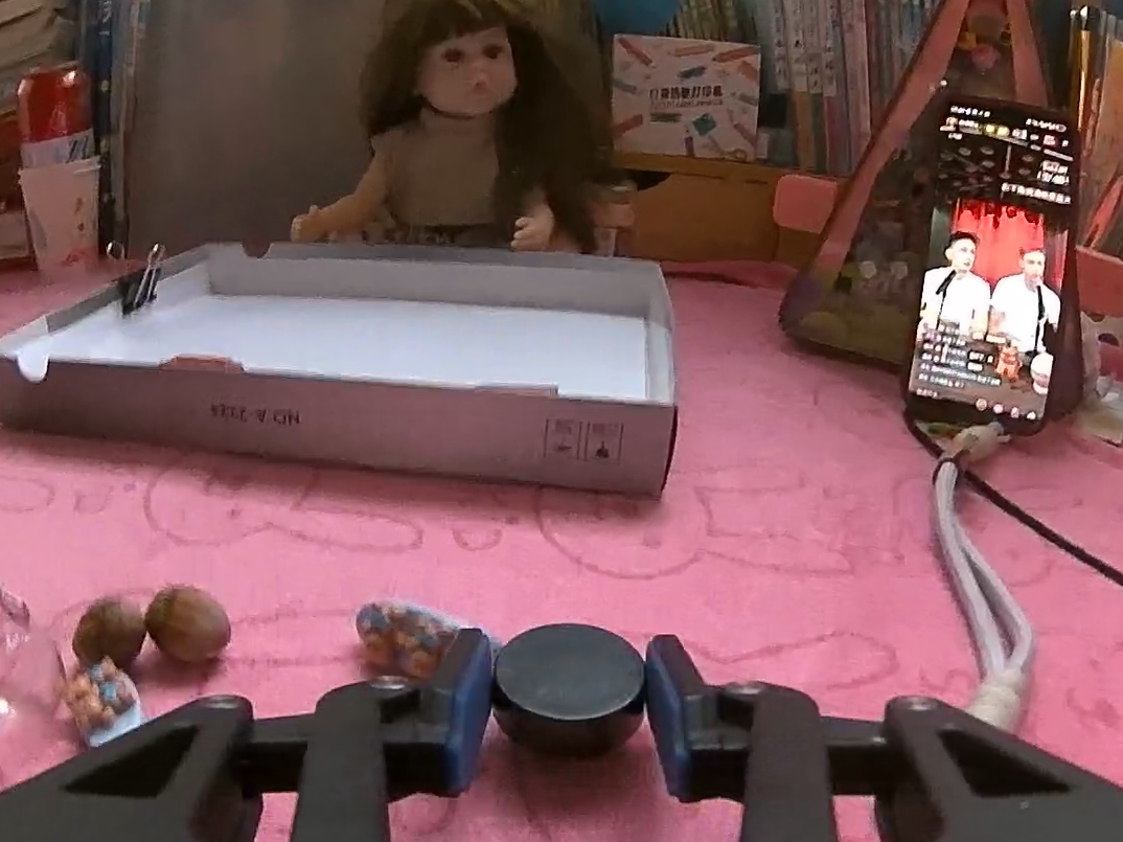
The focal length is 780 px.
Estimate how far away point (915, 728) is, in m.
0.081
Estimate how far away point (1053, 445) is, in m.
0.344
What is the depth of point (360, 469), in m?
0.282
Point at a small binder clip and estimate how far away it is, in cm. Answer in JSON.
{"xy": [136, 289], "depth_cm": 39.3}
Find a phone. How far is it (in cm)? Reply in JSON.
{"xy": [1002, 161], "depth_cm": 32.9}
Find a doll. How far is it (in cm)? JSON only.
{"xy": [484, 123], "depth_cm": 50.0}
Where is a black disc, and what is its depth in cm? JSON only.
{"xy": [566, 681], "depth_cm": 14.4}
